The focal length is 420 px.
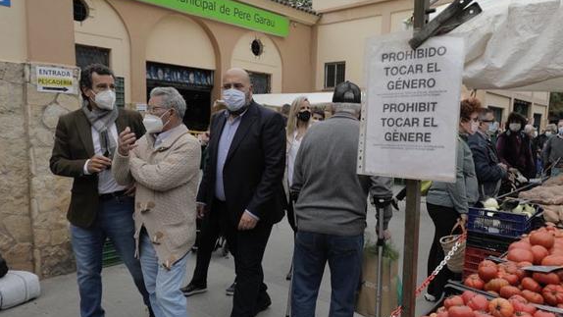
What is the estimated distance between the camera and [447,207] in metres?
3.94

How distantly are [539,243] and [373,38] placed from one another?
176 centimetres

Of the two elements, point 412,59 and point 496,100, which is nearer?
point 412,59

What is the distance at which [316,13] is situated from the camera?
1659cm

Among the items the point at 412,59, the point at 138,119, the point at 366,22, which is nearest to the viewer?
the point at 412,59

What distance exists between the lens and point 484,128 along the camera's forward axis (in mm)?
5505

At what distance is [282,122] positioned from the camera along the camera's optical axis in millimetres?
3146

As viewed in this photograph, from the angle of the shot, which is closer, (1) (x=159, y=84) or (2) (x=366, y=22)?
(1) (x=159, y=84)

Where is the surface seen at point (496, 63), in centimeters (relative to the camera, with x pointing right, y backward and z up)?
(181, -353, 79)

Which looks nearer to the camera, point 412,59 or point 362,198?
point 412,59

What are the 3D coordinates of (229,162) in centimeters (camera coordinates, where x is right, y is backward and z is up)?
(-38, -308, -3)

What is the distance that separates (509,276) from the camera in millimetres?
2178

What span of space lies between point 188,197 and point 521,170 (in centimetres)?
650

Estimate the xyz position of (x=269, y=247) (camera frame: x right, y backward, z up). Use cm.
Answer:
(-17, -579, -124)

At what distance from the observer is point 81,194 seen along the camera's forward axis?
3.06 meters

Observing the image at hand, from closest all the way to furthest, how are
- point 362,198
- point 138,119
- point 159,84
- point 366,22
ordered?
1. point 362,198
2. point 138,119
3. point 159,84
4. point 366,22

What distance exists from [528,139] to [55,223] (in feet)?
24.4

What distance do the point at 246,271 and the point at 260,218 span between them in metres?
0.42

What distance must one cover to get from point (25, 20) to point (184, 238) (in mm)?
3170

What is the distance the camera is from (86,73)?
9.89ft

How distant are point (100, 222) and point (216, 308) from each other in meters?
1.43

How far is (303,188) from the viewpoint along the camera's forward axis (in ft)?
9.44

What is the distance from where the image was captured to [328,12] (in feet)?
54.9
